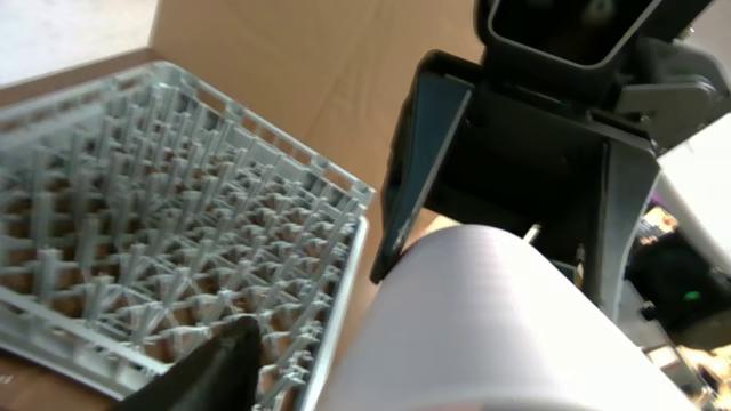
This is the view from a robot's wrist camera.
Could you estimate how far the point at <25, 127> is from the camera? roughly 45.2 centimetres
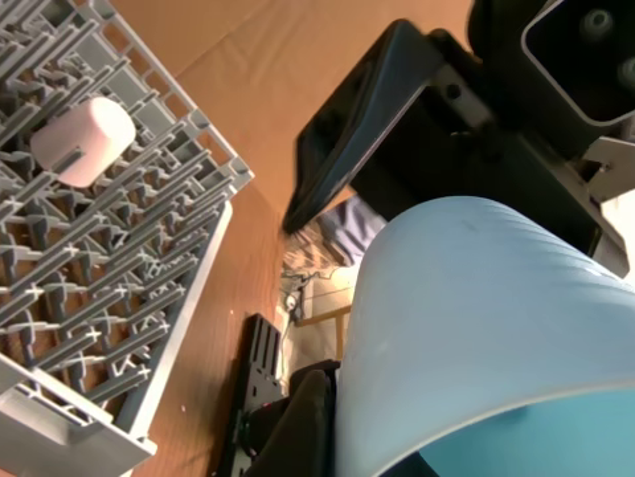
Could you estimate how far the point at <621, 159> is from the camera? roughly 19.7 centimetres
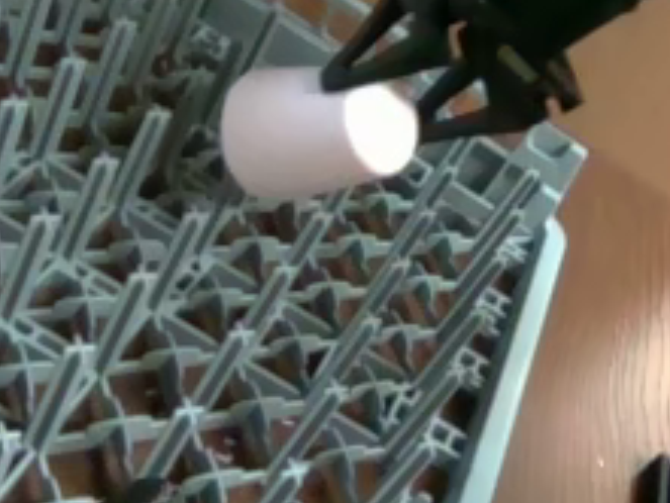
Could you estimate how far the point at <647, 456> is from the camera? roughly 68.4 centimetres
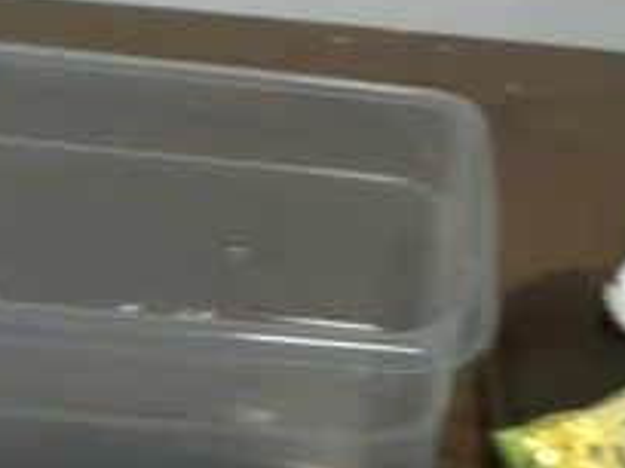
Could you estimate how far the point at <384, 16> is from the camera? roughly 61.2 centimetres
